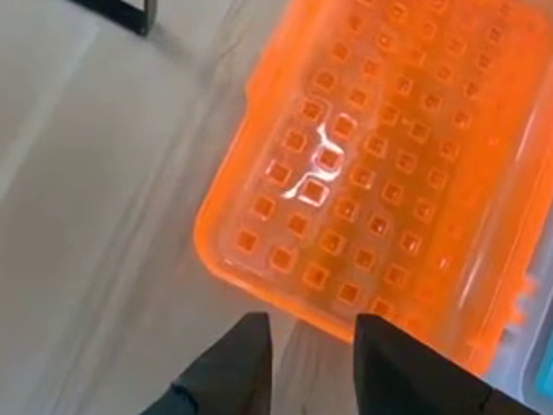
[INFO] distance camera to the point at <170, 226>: 256 millimetres
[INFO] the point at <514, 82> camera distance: 302 millimetres
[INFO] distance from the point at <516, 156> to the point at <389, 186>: 69 millimetres
